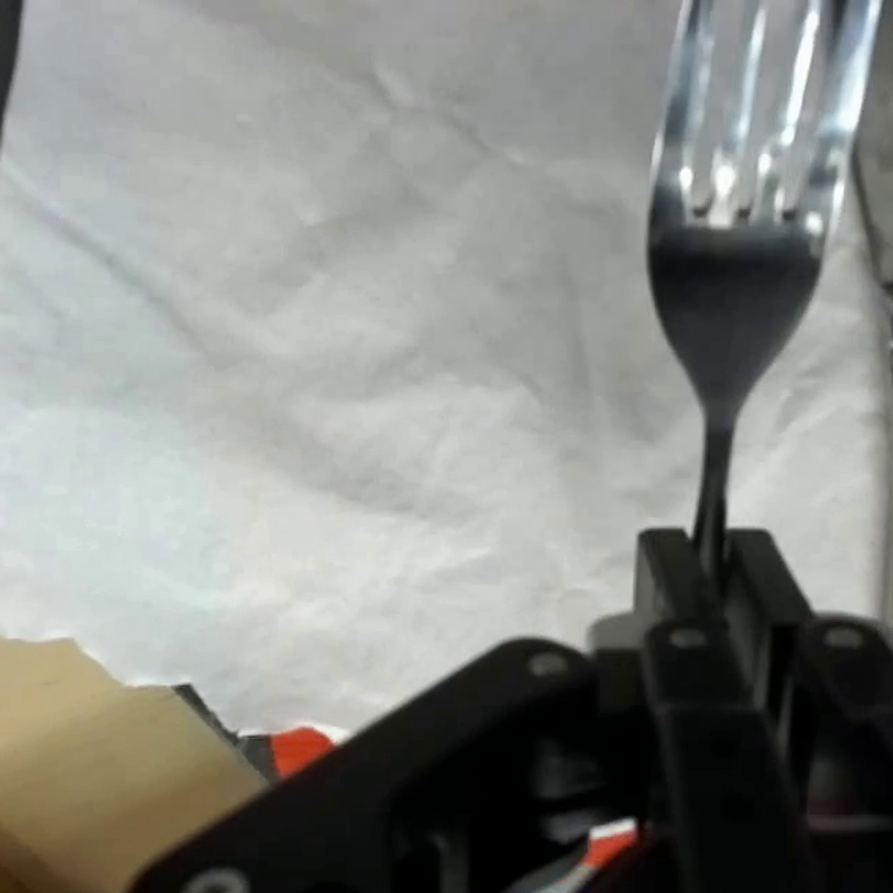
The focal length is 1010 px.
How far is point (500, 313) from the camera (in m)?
0.17
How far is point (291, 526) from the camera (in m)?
0.19
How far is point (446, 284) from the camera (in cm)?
16.9
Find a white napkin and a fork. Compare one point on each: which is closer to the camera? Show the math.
White napkin: pixel (330, 428), depth ≈ 18.3 cm
Fork: pixel (746, 204), depth ≈ 15.1 cm
Depths: 15.1 < 18.3
Answer: fork
